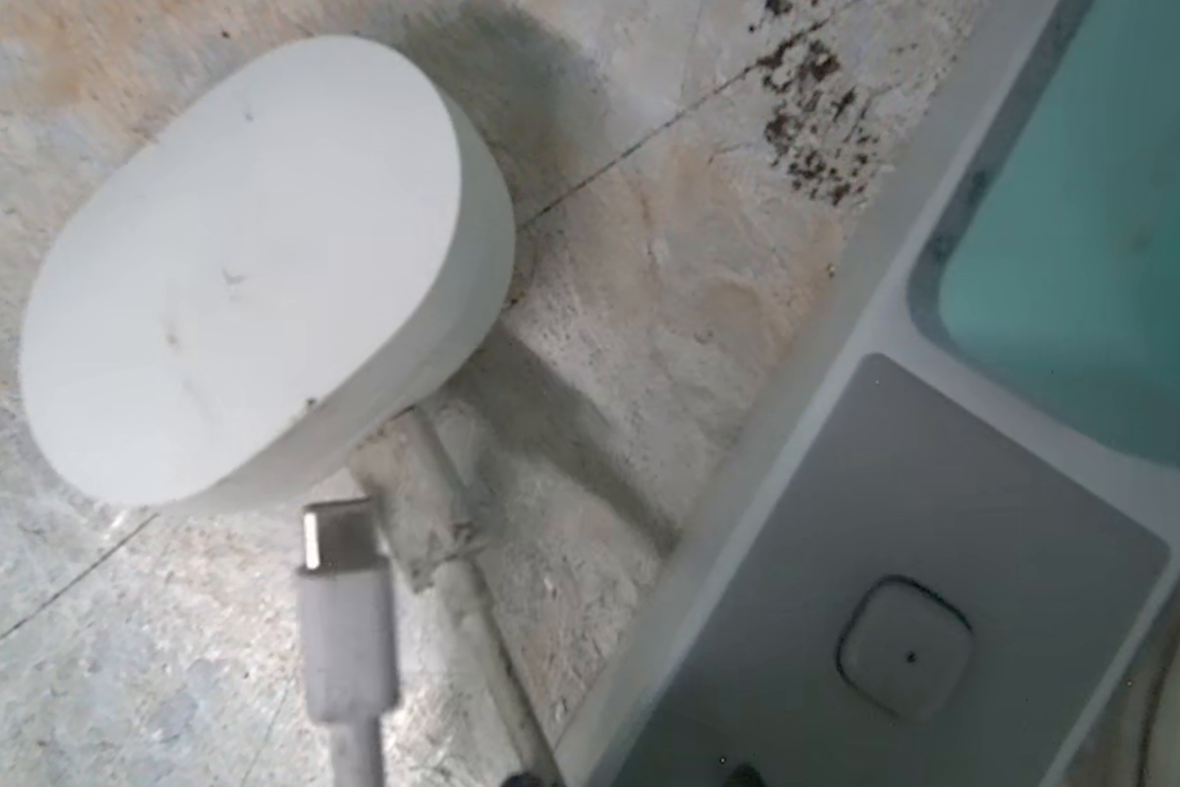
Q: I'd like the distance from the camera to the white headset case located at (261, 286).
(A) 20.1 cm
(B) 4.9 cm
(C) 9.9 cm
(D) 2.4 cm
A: C
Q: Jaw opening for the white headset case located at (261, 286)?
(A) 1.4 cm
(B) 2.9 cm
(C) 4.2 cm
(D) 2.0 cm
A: C
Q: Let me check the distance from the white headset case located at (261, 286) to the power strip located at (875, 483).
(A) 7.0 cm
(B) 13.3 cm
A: A
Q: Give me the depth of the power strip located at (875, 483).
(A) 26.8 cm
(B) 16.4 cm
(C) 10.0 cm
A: C
